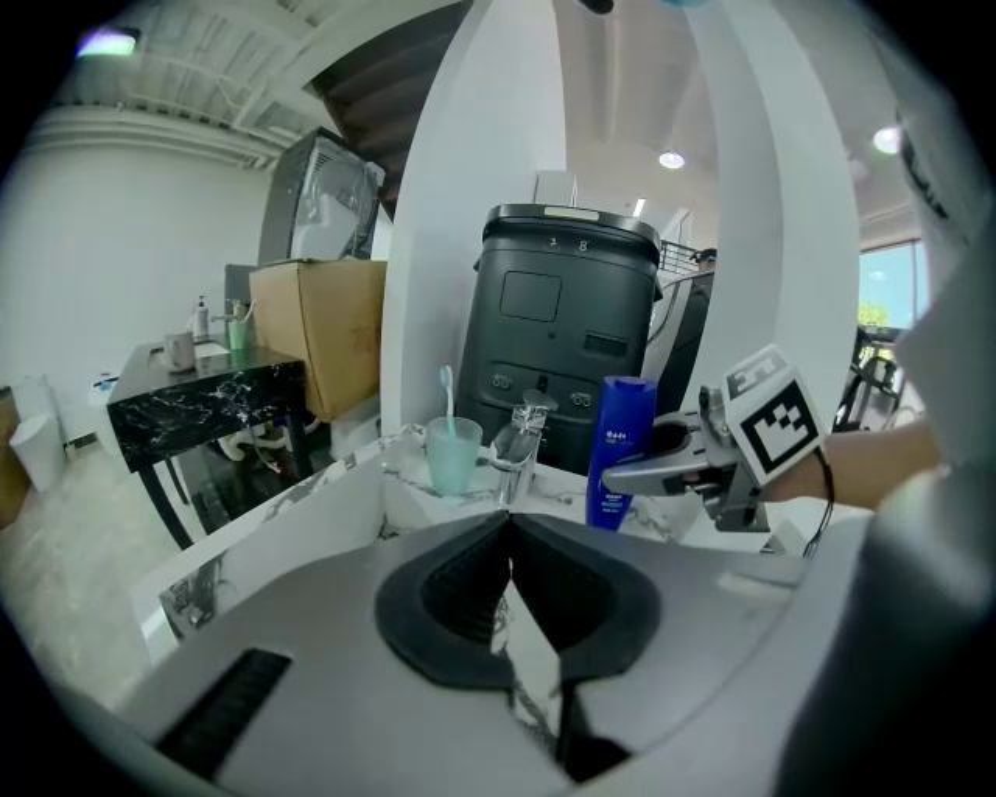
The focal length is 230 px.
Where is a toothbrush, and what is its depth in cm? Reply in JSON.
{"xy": [447, 385], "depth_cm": 34.7}
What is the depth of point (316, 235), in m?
0.897
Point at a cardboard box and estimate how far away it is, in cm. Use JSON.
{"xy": [319, 329], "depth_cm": 52.3}
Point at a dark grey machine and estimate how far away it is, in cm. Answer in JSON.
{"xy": [568, 335], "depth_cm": 59.3}
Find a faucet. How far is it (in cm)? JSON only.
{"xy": [522, 444], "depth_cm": 24.0}
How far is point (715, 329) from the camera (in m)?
0.379
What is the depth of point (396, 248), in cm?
58.9
